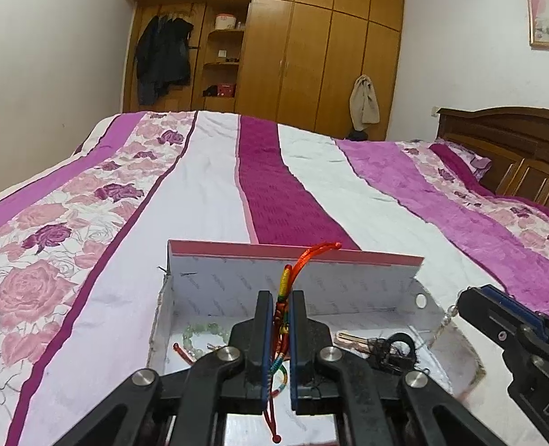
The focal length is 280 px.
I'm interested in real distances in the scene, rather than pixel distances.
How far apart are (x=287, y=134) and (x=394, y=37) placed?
2187mm

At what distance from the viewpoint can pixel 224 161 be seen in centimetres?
87.6

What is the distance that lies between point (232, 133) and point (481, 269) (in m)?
1.007

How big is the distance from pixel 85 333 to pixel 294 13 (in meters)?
2.785

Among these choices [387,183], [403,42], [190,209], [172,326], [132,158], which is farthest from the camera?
[403,42]

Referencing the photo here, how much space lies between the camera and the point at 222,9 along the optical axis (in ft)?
7.436

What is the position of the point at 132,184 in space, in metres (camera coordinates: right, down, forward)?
(-0.321, -0.089, 0.560)

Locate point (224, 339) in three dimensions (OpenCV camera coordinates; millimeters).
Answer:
(-46, 106, 233)

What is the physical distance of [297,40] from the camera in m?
2.146

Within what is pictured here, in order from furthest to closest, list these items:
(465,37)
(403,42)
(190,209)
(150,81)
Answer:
(150,81) → (403,42) → (465,37) → (190,209)

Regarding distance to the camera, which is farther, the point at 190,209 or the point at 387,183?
the point at 387,183

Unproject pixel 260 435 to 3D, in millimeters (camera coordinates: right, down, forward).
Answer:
(-11, 150, 152)

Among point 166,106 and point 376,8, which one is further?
point 166,106

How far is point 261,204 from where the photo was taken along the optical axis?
0.557m

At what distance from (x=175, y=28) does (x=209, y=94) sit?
0.923 metres

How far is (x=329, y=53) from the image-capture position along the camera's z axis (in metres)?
2.227

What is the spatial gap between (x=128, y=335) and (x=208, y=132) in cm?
99.7

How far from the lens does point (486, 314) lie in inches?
4.01

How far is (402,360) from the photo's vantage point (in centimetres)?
18.4

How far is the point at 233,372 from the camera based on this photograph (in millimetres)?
69

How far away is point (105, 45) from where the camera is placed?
1.873 meters

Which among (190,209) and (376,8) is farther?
(376,8)

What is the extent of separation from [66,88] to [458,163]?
109.86 inches
